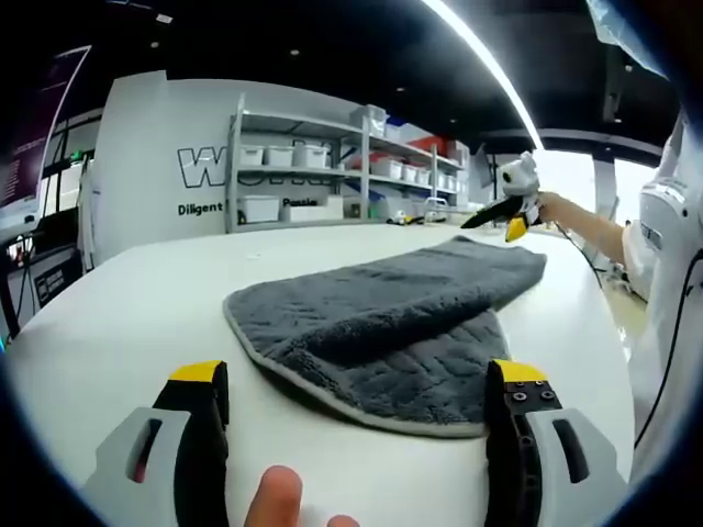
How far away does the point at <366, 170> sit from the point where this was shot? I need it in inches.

102.5 inches

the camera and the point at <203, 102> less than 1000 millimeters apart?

no

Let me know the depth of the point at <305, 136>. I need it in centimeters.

270.9 centimeters

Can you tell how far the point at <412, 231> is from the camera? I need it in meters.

1.094 meters

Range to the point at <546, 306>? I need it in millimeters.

219 millimeters

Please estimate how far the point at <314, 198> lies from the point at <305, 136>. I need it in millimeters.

858 millimeters

